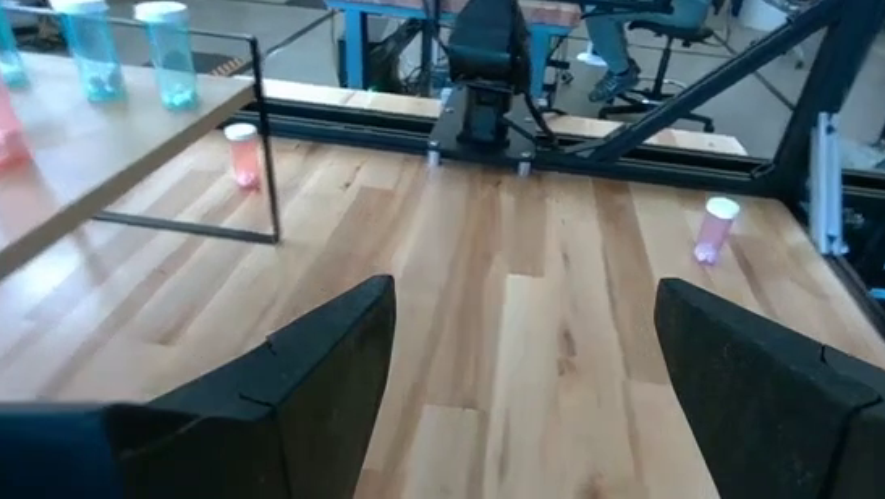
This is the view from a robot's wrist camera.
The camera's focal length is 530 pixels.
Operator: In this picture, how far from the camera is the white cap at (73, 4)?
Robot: About 31.0 centimeters.
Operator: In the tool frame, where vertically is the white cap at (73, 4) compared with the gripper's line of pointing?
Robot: Up: 6.6 centimeters.
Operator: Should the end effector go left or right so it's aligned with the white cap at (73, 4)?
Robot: Left.
